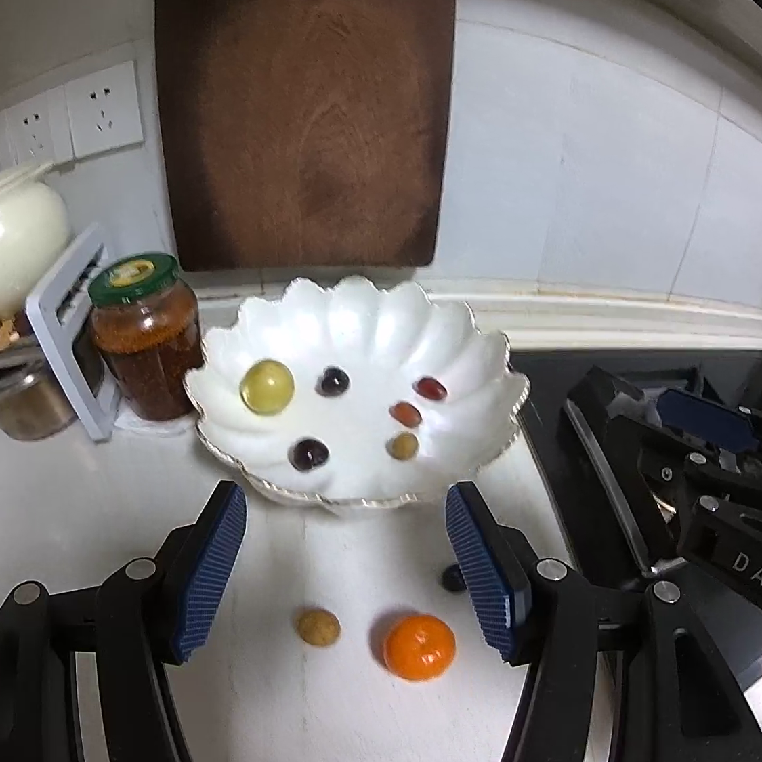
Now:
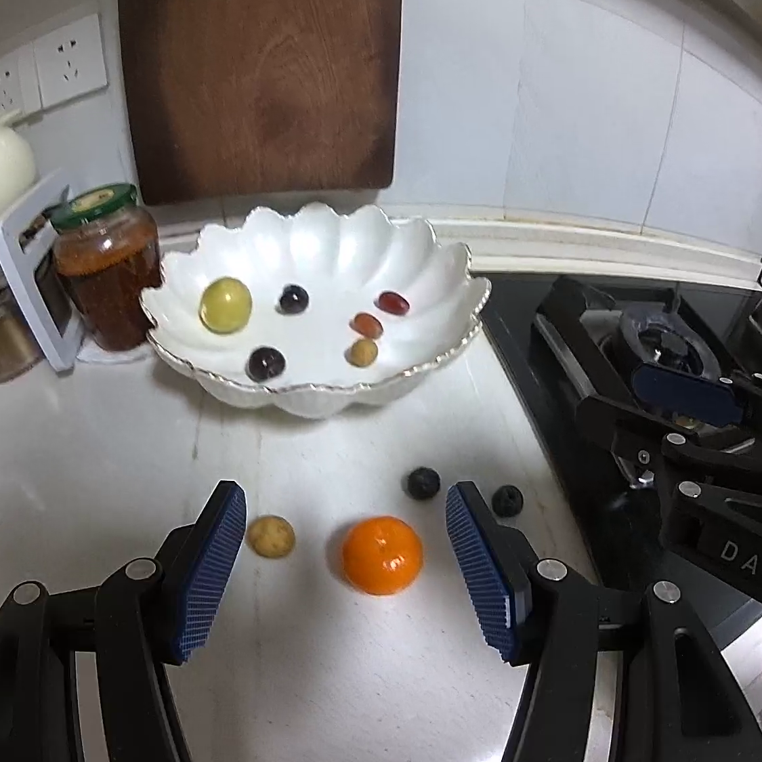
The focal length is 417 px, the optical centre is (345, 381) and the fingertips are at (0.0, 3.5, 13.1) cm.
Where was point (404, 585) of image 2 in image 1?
[438, 673]
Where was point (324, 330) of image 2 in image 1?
[364, 417]
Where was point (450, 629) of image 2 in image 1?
[475, 708]
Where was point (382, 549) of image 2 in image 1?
[421, 646]
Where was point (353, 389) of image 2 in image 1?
[398, 498]
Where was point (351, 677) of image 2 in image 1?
[387, 748]
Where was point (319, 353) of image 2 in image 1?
[360, 444]
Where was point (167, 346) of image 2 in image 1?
[212, 437]
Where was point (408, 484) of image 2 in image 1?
[443, 579]
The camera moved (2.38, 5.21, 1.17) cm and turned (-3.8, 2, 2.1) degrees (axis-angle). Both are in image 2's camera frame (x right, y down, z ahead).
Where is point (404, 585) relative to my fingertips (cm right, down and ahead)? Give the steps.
Same point in image 1: (438, 673)
Lens distortion: too large to triangulate
Depth by eye ≈ 20.5 cm
Right of the camera ≈ 3.2 cm
Down from the camera ≈ 11.0 cm
From the fingertips = (right, down, depth) - fingertips = (3.2, 11.0, 20.5) - (0.0, 3.5, 13.1) = (3.2, 7.5, 7.4) cm
Would the fingertips close on that exact spot? no
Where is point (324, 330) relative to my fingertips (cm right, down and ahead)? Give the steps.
Same point in image 1: (364, 417)
Lens distortion: small
Without the rotation = (364, 417) rotated by (3.8, -2, -2.1) degrees = (350, 389)
Disparity in y = 389 - 330 = 59 px
Pixels from centre = 389 - 381 = 8 px
Depth = (focal length · move down - pixels from centre · move ahead) / disparity = (417 · 5.21 - 8 · 1.17) / 59 = (2172.57 - 9.36) / 59 = 2163.21 / 59 = 36.7 cm
Right of the camera = (x - centre x) · depth / focal length = (324 - 345) · 36.7 / 417 = -1.8 cm
Down from the camera = (y - centre y) · depth / focal length = (330 - 381) · 36.7 / 417 = -4.5 cm
From the fingertips = (right, down, depth) - fingertips = (-1.8, -4.5, 36.7) - (0.0, 3.5, 13.1) = (-1.8, -8.0, 23.6) cm
Would the fingertips close on that exact spot? no
